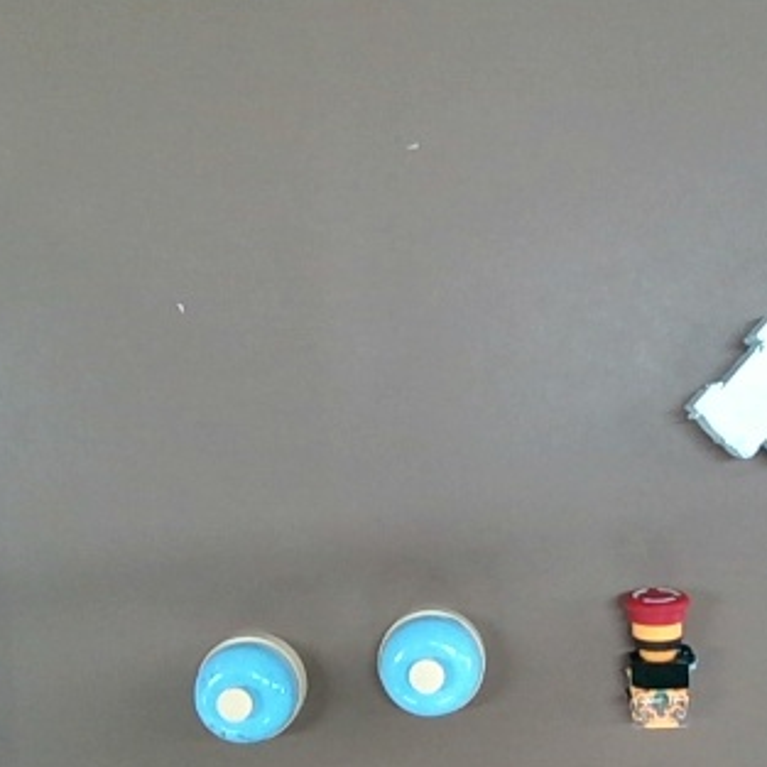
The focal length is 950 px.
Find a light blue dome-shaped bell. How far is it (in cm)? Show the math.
Location: (430, 653)
Endpoints: (378, 664), (483, 664)
Span in pixels = 483 - 378 = 105 px
True span ≈ 6.0 cm
Depth = focal length × true span / span in pixels = 950 × 6.0 / 105 = 54.3 cm
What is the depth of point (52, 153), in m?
0.559
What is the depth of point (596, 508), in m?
0.566
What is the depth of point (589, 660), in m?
0.571
